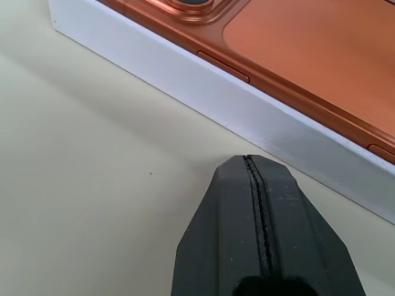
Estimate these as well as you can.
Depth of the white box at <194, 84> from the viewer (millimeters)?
106
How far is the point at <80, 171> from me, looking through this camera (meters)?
0.097
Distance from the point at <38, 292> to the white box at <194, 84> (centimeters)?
6.6
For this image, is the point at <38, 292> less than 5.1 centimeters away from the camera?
no
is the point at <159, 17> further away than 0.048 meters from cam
yes
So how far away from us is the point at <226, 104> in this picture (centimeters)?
10.5
